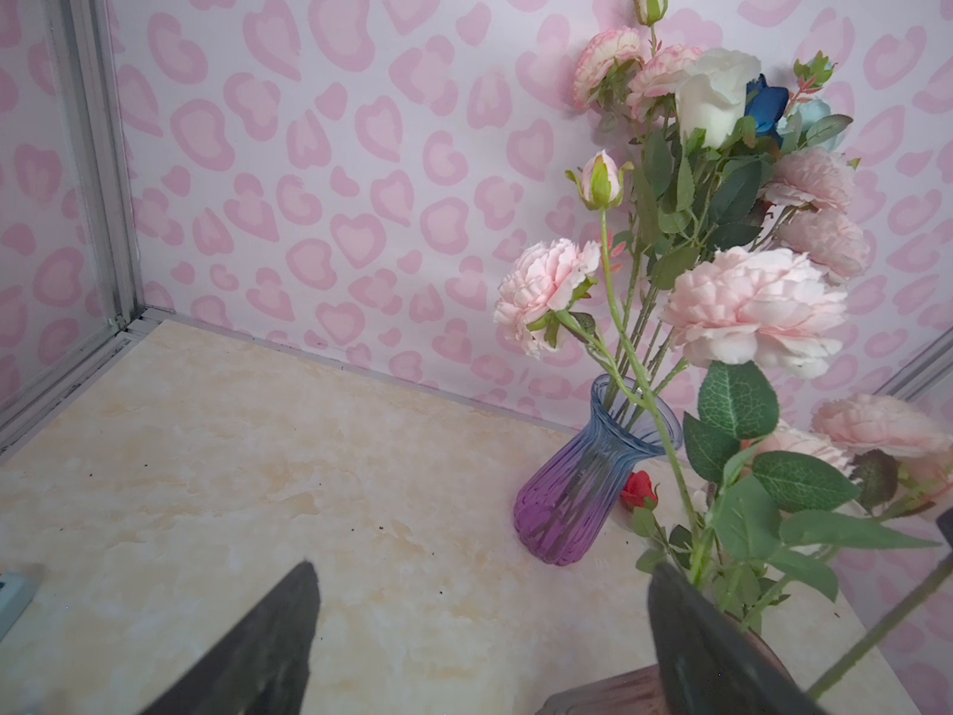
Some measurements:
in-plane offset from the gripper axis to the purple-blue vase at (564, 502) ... 10.2 cm right, 25.9 cm down
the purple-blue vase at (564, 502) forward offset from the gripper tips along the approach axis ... 28.0 cm
